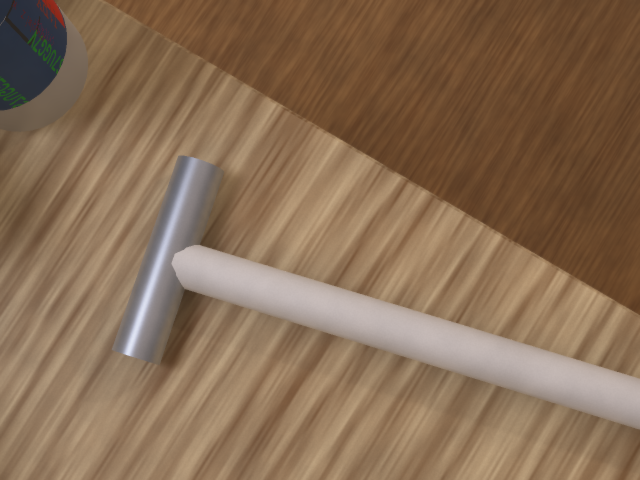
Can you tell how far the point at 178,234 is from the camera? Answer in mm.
about 565mm

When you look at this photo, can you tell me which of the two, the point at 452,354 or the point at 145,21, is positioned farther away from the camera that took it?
the point at 145,21

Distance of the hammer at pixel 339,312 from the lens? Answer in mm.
about 552mm

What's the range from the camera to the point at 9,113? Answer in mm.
about 576mm

